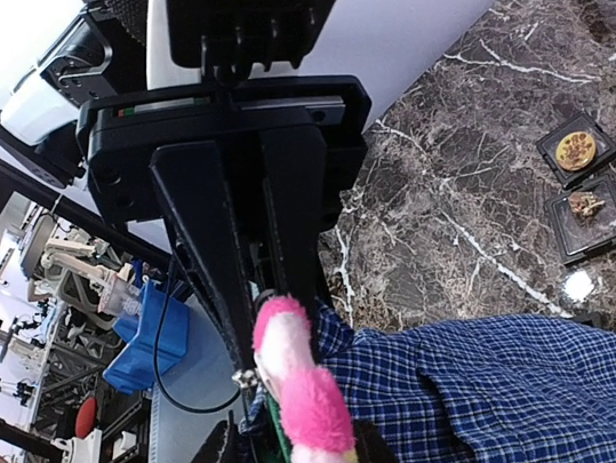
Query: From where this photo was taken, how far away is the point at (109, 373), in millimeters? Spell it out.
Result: Seven hundred forty-two millimetres.
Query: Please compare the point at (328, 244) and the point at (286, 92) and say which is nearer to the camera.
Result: The point at (286, 92).
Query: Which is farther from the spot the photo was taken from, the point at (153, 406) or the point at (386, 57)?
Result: The point at (153, 406).
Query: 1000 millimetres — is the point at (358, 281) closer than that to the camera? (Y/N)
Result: Y.
